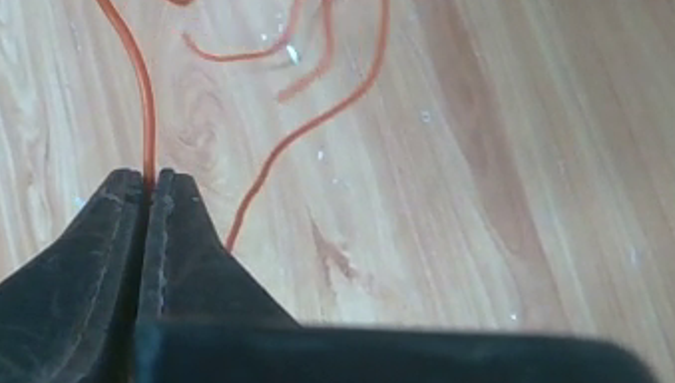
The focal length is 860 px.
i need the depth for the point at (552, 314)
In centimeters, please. Around 29 cm.
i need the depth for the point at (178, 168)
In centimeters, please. Around 34 cm.
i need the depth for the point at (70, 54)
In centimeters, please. Around 35 cm.
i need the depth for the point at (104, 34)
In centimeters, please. Around 34 cm.
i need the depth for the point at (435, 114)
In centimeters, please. Around 30 cm.
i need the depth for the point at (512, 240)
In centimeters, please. Around 29 cm.
